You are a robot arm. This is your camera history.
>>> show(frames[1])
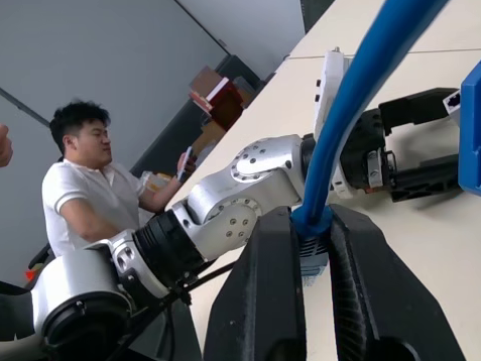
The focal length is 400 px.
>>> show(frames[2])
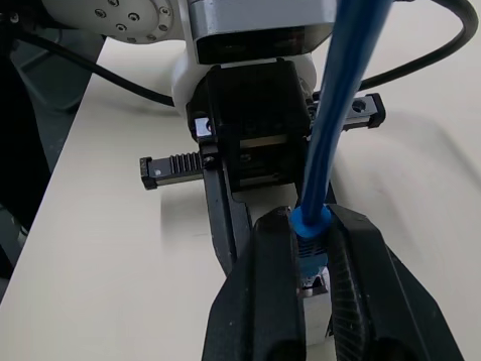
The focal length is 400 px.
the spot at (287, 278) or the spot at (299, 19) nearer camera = spot at (287, 278)
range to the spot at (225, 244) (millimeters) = 130
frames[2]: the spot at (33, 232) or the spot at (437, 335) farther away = spot at (33, 232)
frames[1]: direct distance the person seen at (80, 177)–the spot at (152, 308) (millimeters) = 974
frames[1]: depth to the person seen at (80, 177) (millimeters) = 1215
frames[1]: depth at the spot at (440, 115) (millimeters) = 299
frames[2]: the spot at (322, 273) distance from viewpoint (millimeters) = 110
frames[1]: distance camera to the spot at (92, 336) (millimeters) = 297
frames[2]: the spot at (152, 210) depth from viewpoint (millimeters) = 199
